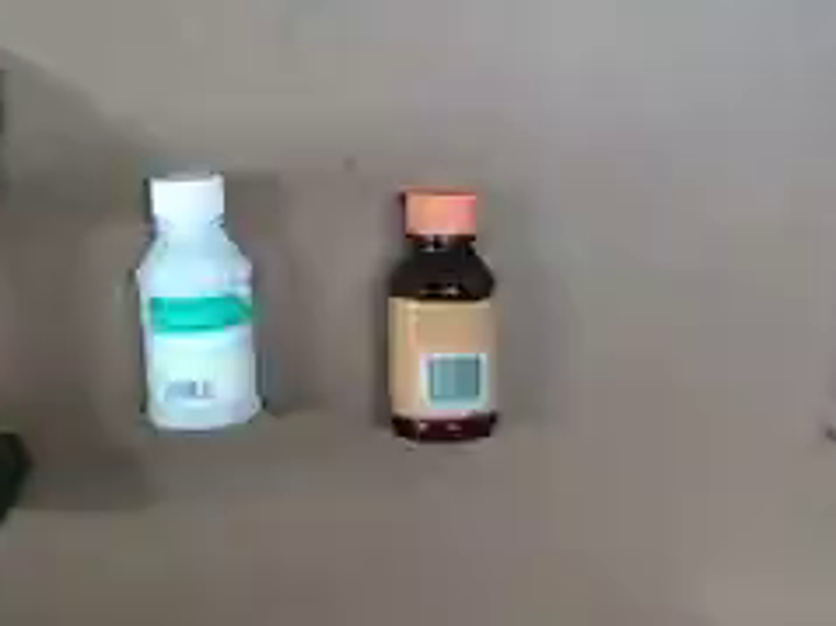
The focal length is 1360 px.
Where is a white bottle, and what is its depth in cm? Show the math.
Location: (194, 274)
Endpoints: (187, 175), (203, 430)
Size in pixels = sqrt((203 - 187)^2 + (430 - 175)^2) = 256 px
Physical size ≈ 10.0 cm
Depth = focal length * physical size / size in pixels = 1360 * 10.0 / 256 = 53.1 cm
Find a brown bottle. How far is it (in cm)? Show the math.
Location: (442, 288)
Endpoints: (442, 194), (442, 438)
Size in pixels = 438 - 194 = 244 px
Physical size ≈ 9.7 cm
Depth = focal length * physical size / size in pixels = 1360 * 9.7 / 244 = 54.1 cm
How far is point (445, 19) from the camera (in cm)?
54.4
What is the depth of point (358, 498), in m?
0.591
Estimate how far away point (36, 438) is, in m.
0.585
